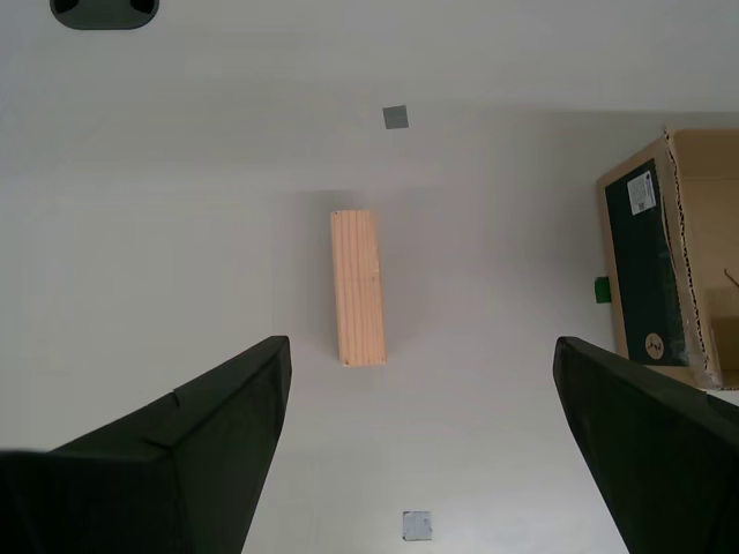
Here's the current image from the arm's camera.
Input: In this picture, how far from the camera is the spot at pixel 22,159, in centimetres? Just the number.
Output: 41.4
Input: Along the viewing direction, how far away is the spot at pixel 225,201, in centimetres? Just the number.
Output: 42.1
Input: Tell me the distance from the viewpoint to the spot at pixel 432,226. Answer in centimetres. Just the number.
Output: 43.1
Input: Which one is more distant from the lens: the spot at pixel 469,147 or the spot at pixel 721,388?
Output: spot at pixel 469,147
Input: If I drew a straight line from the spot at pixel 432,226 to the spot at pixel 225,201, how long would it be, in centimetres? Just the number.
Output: 19.3
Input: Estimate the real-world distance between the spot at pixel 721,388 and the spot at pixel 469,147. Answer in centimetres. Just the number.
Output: 28.3
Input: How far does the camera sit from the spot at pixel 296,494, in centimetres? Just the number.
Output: 39.1
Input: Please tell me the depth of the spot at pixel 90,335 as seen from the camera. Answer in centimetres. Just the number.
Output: 39.8
